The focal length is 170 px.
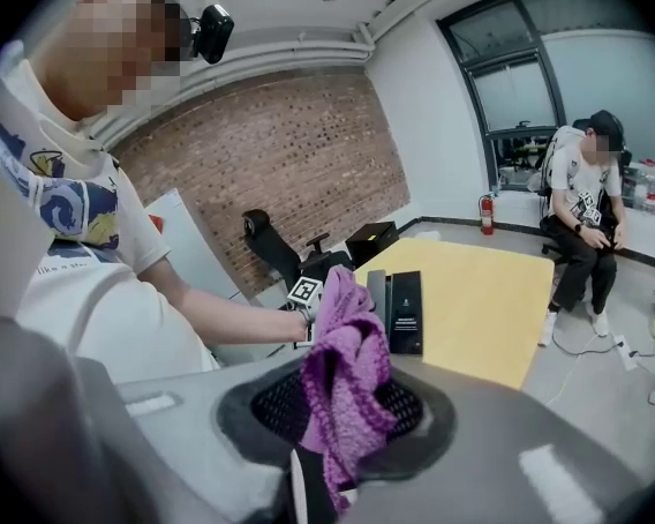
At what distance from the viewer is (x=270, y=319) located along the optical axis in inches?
13.71

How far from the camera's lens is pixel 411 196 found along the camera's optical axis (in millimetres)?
2319

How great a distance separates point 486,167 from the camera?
1351mm

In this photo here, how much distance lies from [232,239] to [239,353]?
41.02 inches

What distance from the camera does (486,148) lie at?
1265 mm

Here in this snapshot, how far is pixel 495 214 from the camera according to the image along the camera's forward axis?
1.381 m

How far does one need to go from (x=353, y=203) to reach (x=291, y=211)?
0.761 metres

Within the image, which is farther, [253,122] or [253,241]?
[253,122]

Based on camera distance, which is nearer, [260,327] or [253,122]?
[260,327]

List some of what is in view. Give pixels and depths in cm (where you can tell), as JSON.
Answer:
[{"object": "cloth", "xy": [348, 379]}, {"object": "telephone", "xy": [405, 313], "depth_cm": 32.2}]

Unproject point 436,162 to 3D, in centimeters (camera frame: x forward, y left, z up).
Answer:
(170.2, -127.4, 120.9)

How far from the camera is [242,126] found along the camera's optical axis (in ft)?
4.527

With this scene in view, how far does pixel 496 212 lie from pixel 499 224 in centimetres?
13.7

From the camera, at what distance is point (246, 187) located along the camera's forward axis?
60.98 inches

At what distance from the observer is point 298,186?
1752mm

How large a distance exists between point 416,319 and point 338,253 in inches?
50.90

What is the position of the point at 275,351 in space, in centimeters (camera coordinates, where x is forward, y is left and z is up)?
(142.0, 47.4, -78.5)

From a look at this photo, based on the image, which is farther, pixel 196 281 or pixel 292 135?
pixel 292 135
